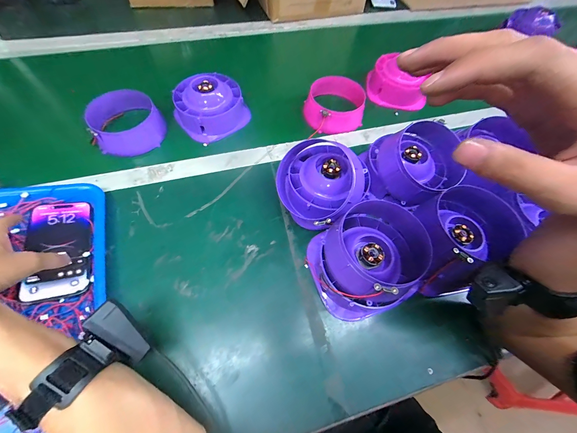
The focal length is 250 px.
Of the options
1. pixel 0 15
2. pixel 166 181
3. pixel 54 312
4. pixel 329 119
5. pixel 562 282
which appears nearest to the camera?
pixel 562 282

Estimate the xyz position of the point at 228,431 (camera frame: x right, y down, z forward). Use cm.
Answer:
(-6.8, 24.5, 28.3)

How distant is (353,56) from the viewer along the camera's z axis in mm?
791

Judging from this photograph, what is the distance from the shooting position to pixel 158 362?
11.10 inches

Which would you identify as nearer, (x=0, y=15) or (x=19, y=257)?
(x=19, y=257)

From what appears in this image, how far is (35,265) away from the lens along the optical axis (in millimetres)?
274

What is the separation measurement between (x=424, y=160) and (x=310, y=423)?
0.412 m

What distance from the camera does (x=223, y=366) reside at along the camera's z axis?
0.312 m

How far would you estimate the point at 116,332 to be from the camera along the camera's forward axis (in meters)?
0.253

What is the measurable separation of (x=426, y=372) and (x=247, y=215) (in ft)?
1.084

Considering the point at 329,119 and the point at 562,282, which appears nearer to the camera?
the point at 562,282

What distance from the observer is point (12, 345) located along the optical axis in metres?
0.210

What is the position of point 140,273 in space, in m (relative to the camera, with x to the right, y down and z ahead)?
(-0.208, 0.081, 0.348)

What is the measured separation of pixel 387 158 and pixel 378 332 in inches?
9.99

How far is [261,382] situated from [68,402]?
190 mm

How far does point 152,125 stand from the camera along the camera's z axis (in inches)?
17.76

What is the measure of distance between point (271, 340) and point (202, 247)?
0.544 ft

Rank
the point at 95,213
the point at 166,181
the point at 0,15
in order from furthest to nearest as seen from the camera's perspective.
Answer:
the point at 0,15, the point at 166,181, the point at 95,213

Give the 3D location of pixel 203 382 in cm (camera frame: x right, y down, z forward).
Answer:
(-10.3, 20.1, 30.0)

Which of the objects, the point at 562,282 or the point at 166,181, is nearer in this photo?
the point at 562,282

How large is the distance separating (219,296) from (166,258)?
3.94 inches

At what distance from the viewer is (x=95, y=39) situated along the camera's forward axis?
59.5 centimetres

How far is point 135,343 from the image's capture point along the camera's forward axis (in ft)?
0.848
